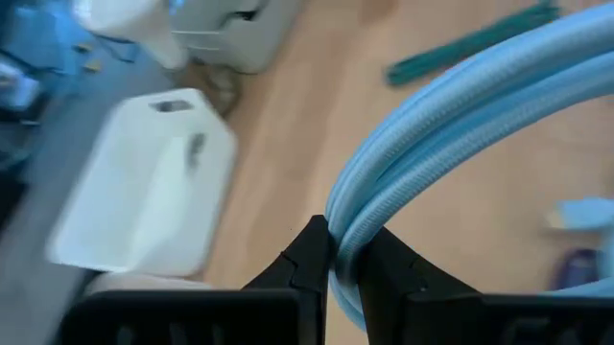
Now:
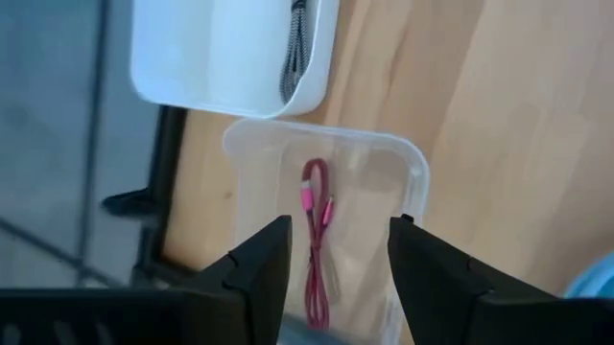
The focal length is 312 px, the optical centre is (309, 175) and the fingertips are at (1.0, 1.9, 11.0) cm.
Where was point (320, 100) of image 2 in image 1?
[199, 266]
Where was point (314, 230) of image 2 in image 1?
out of view
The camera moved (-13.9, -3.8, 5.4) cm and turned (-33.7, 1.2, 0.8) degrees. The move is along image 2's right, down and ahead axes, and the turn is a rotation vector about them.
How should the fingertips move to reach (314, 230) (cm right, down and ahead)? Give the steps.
Match in image 1: out of view, so can't triangulate
Estimated depth ~ 28.4 cm
Right of the camera = (x - centre x) * depth / focal length = (314 - 309) * 28.4 / 312 = 0.5 cm
Down from the camera = (y - centre y) * depth / focal length = (230 - 175) * 28.4 / 312 = 5.0 cm
Offset = (right, down, depth) - fingertips = (0.5, 5.0, 28.4) - (1.0, 1.9, 11.0) = (-0.5, 3.1, 17.4) cm
Would the fingertips close on that exact spot? no
